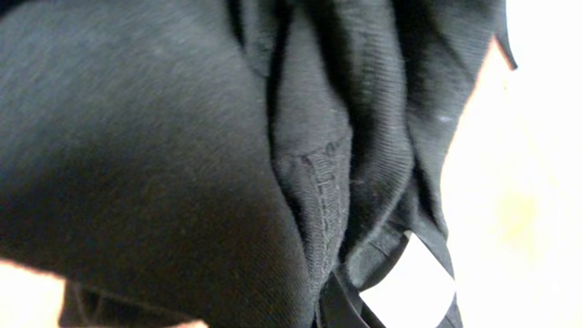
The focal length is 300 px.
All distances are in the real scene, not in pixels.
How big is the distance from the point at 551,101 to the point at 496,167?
15.0 cm

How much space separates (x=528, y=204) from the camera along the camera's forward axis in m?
0.429

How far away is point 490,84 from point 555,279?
0.300m

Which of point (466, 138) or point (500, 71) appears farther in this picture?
point (500, 71)

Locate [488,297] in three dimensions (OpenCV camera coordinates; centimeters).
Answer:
(26.3, 17.8, 39.4)

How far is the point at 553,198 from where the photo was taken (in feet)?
1.455

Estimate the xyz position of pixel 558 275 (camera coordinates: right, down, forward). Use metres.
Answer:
(0.391, 0.163, 0.431)

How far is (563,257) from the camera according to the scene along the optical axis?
0.437 meters

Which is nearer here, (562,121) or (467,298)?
(467,298)

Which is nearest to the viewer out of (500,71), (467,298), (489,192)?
(467,298)

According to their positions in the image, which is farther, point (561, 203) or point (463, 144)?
point (561, 203)

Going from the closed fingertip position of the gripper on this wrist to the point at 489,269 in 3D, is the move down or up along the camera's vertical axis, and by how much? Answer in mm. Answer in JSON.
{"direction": "down", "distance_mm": 108}

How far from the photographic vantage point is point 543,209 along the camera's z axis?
436 millimetres

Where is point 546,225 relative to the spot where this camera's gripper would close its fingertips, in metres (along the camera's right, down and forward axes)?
(0.377, 0.056, 0.339)

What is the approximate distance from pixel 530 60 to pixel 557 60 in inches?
2.05

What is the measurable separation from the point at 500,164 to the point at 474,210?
3.29 inches

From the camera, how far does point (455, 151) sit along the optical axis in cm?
40.3

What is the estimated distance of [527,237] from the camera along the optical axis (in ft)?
1.387

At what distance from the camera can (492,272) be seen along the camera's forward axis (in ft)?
1.309

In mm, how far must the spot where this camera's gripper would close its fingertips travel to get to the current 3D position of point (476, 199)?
401

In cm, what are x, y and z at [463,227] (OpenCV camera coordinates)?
(22.8, 8.3, 39.3)

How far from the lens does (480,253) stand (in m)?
0.397

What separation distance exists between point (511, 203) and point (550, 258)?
4.10 inches

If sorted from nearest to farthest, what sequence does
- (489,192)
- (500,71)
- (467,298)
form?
1. (467,298)
2. (489,192)
3. (500,71)

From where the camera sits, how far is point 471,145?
41.2 centimetres

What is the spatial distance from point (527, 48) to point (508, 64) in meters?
0.040
